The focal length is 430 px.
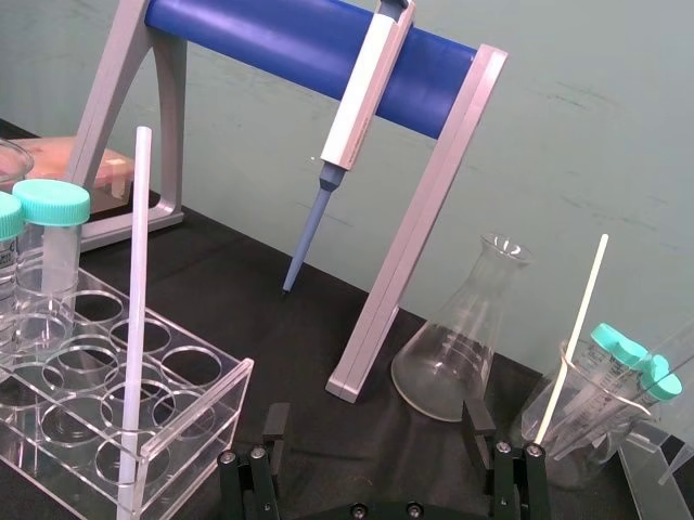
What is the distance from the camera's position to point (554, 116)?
610 mm

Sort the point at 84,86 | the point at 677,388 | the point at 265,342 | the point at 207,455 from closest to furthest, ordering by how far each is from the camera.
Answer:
the point at 207,455 → the point at 677,388 → the point at 265,342 → the point at 84,86

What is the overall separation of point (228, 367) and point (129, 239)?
0.273 m

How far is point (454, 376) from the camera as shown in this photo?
1.094 ft

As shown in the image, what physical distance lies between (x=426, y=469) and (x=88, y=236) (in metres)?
0.352

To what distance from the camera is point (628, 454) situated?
1.245ft

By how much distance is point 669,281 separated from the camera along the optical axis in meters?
0.630

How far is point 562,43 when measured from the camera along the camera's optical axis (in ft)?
1.904

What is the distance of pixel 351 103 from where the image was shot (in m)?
0.287

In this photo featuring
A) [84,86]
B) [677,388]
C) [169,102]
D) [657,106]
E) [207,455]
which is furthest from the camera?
[84,86]

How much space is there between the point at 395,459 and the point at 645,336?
1.863 feet

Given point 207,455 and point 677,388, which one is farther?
point 677,388

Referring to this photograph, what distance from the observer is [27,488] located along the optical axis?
8.43 inches

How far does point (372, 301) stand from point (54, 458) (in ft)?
0.685

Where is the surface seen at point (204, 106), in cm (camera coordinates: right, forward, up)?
(-27.2, 78.8, 29.8)

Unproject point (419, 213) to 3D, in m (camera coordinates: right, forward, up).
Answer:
(0.049, 0.310, 0.038)

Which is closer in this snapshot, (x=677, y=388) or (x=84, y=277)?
(x=84, y=277)

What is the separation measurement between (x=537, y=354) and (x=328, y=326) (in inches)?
18.80

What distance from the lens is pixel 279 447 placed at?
0.504ft

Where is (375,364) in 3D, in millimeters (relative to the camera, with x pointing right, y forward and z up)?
(22, 387, -88)

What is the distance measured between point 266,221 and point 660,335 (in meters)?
0.696

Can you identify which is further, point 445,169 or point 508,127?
point 508,127

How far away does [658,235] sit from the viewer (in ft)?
2.018
